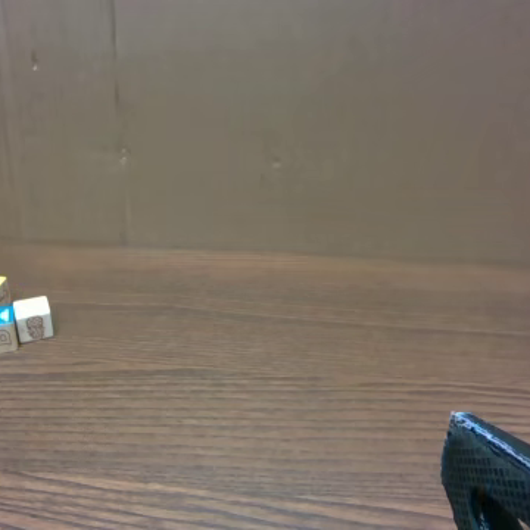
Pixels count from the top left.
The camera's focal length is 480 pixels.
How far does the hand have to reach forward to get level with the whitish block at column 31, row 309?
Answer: ~307 mm
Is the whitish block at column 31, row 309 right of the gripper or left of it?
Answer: Left
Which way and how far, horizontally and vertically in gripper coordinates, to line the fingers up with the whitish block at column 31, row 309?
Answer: Left: 165 mm, down: 149 mm
